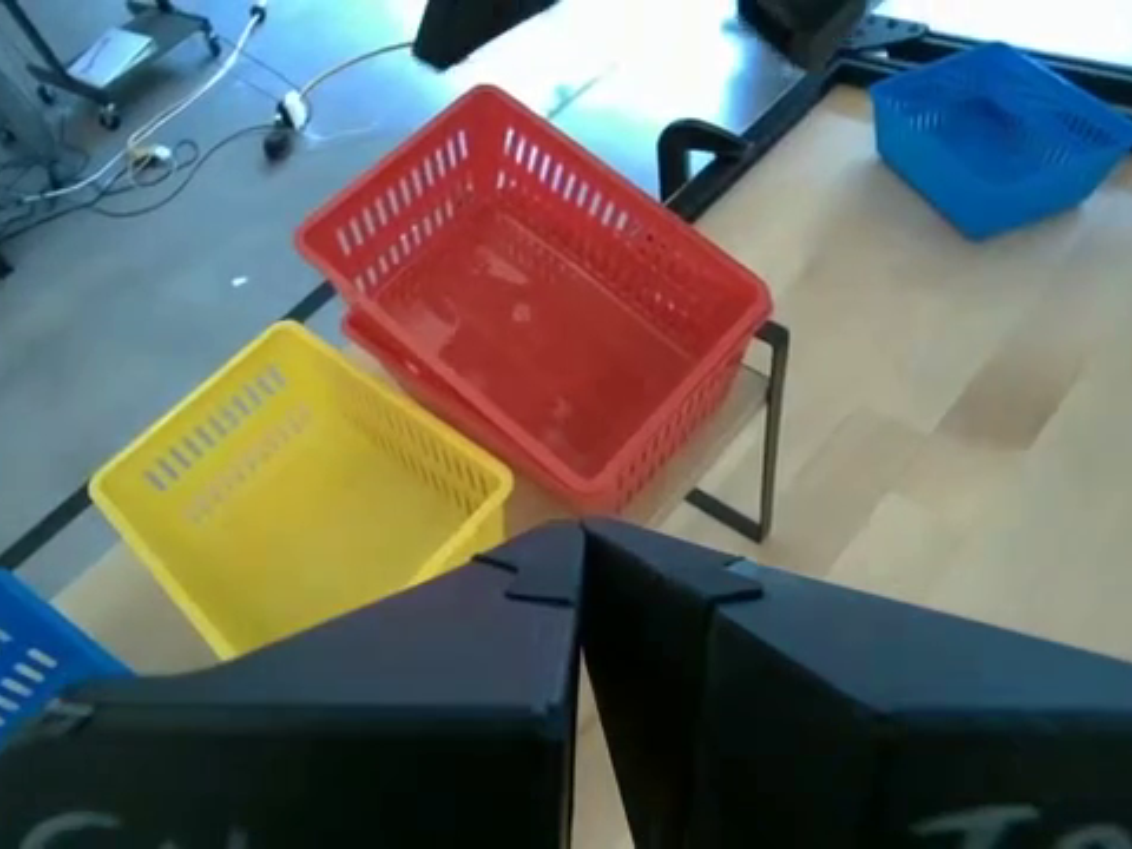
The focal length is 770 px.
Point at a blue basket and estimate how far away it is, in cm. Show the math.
Pixel: (998, 140)
Opposite edges: (926, 66), (1078, 204)
Apparent size = √((1078 - 926)² + (204 - 66)²) = 205 px
Real size ≈ 15.2 cm
Depth = focal length · real size / apparent size = 770 · 15.2 / 205 = 57.1 cm
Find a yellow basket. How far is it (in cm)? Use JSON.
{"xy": [295, 498], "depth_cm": 36.4}
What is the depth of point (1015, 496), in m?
0.438
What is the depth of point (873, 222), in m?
0.588
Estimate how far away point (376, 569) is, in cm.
33.3
